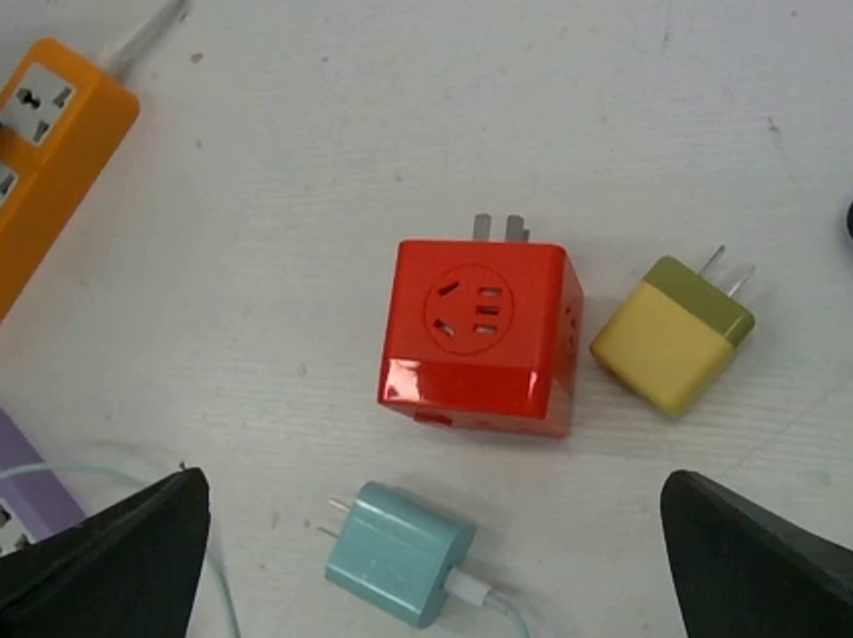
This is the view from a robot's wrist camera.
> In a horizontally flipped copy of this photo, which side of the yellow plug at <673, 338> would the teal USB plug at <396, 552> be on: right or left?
right
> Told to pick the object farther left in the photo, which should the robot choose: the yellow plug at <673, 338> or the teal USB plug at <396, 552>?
the teal USB plug
